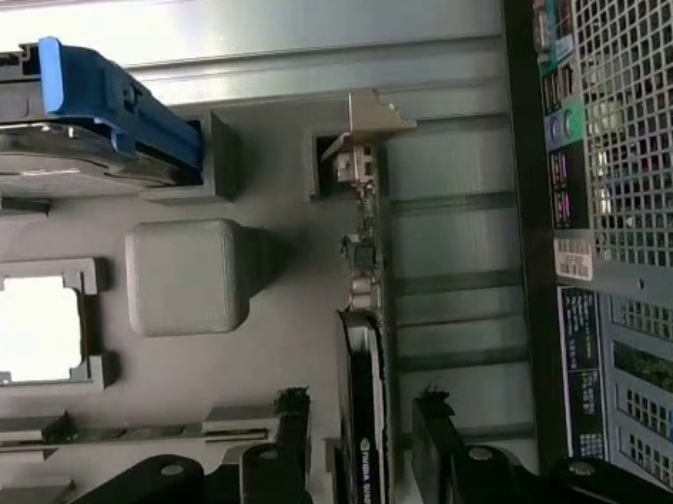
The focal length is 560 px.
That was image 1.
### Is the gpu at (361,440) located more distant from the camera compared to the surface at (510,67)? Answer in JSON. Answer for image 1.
{"estimate": false}

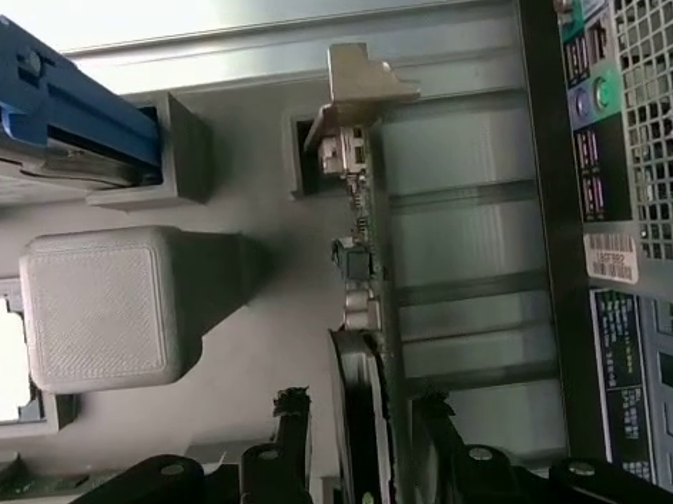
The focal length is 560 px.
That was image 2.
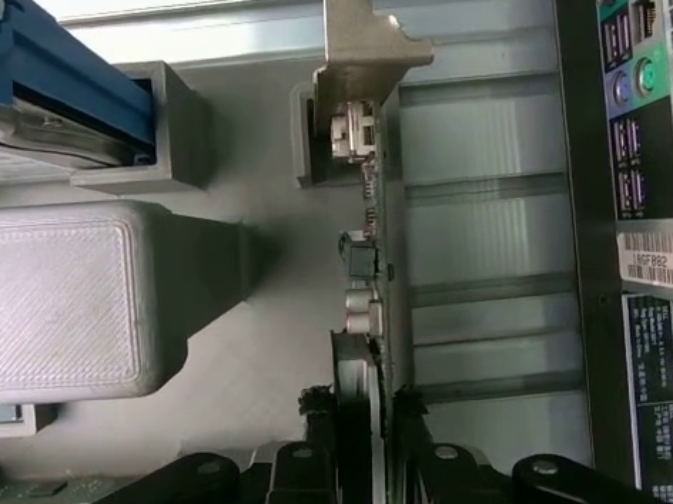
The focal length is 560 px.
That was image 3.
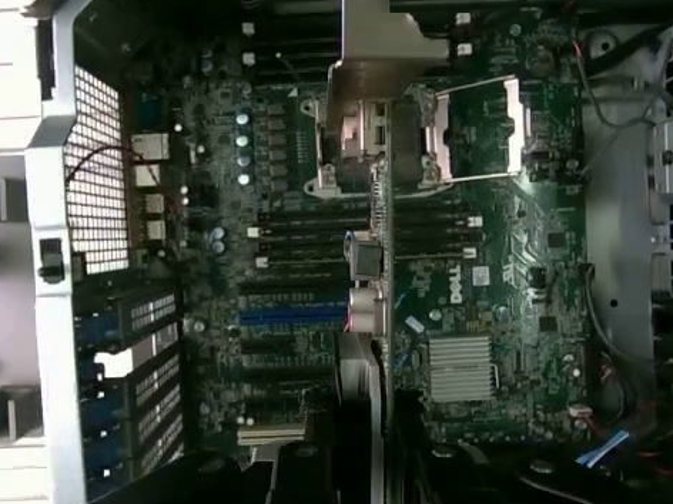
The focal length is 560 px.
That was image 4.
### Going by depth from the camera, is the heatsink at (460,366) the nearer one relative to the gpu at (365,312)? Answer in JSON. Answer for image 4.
{"estimate": false}

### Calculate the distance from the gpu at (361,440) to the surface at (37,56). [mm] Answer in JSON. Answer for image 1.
{"estimate_mm": 161}

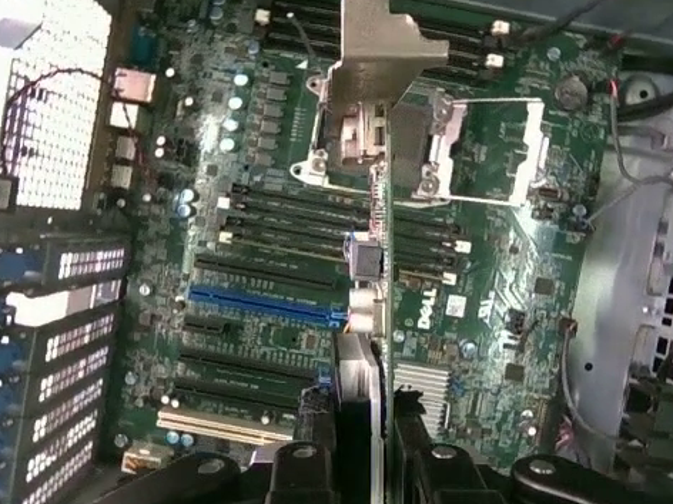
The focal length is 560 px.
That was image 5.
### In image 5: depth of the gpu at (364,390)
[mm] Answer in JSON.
{"estimate_mm": 143}

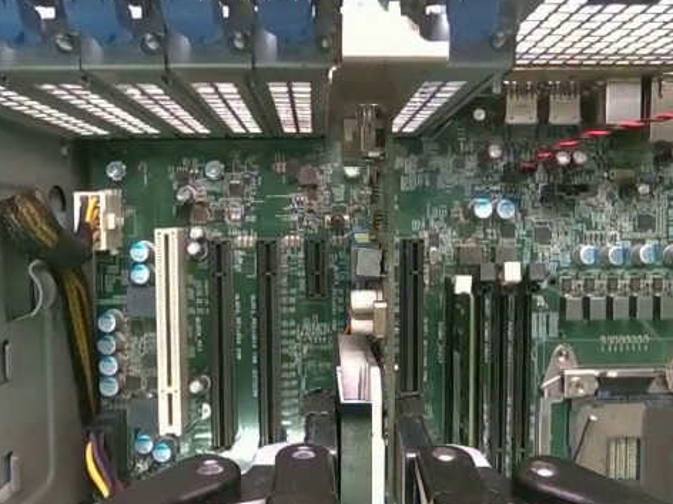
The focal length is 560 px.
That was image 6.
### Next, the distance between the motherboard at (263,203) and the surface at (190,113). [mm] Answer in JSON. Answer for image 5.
{"estimate_mm": 74}

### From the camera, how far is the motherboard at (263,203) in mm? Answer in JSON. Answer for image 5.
{"estimate_mm": 355}

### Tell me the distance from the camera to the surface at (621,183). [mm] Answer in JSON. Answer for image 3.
{"estimate_mm": 199}

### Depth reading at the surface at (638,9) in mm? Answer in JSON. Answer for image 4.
{"estimate_mm": 396}

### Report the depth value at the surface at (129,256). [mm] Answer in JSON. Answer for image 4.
{"estimate_mm": 350}

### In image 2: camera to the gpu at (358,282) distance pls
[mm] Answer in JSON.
{"estimate_mm": 170}

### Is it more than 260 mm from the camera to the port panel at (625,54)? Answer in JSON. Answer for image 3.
{"estimate": false}

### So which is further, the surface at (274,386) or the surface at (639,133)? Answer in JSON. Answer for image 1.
{"estimate": "surface at (274,386)"}

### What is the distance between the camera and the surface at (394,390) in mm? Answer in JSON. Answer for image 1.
{"estimate_mm": 284}

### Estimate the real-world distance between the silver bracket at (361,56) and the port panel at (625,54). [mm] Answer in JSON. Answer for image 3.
{"estimate_mm": 126}

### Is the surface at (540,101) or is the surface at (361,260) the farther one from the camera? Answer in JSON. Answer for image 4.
{"estimate": "surface at (540,101)"}

